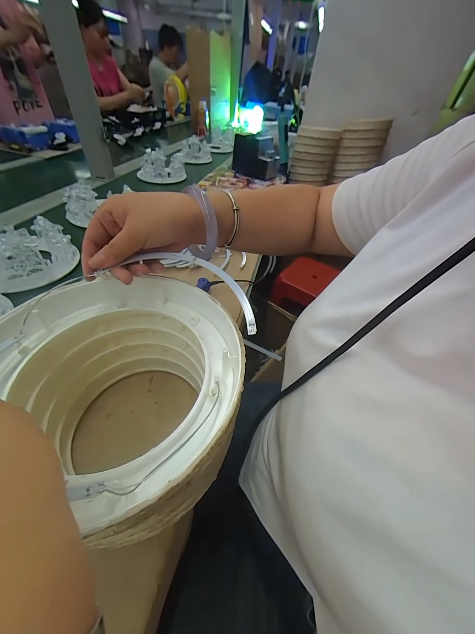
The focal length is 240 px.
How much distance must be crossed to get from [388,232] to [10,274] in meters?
0.60

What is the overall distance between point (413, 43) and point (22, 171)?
173.3 centimetres

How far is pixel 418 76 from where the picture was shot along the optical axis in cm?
110.3

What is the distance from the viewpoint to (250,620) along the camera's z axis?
0.26 m

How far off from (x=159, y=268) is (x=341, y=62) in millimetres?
1403

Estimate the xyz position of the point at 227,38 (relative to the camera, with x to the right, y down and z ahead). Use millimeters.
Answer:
(-63, -1824, 1551)

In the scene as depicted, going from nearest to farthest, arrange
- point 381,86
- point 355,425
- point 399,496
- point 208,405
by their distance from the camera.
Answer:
point 399,496, point 355,425, point 208,405, point 381,86

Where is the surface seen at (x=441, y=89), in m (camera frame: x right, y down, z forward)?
(0.963, -1.074, 1.117)

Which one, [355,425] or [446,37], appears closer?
[355,425]

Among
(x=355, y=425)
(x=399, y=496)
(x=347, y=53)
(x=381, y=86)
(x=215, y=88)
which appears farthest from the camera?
(x=215, y=88)

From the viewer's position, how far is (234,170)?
3.579ft

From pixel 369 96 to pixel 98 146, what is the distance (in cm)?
122.9

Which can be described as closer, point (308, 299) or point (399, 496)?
point (399, 496)

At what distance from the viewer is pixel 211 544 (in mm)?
314

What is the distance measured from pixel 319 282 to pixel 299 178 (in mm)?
601

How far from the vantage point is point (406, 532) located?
101mm

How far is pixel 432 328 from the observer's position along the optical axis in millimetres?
135

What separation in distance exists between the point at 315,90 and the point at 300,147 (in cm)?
22.0

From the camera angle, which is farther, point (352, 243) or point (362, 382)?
point (352, 243)

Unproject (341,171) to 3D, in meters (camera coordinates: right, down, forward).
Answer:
(0.528, -0.737, 1.199)

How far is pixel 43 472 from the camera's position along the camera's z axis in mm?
93

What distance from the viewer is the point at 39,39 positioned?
41.85 inches

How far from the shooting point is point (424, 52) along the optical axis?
104.9 cm
